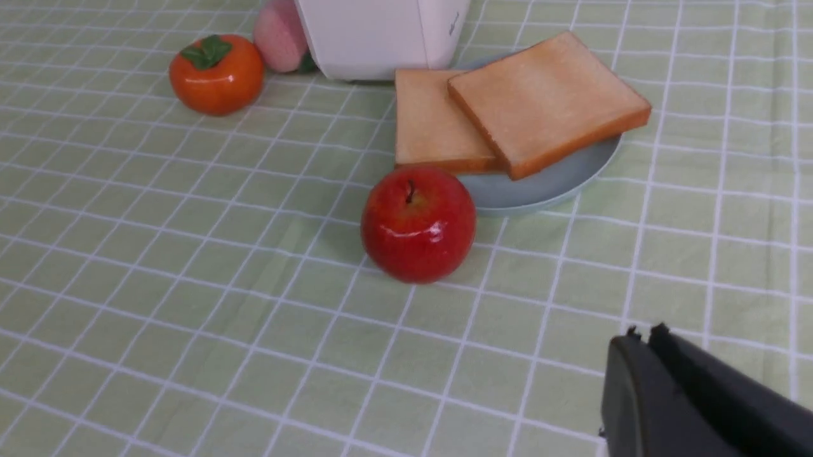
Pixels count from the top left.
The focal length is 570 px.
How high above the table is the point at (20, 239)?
It's 0.0 in up.
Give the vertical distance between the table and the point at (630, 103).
Its height is 1.5 in.
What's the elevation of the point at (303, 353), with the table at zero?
Its height is 0.0 in.
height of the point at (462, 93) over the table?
It's 1.8 in up.
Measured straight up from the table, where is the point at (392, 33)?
It's 2.8 in up.
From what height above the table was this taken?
The camera is at 13.7 in.
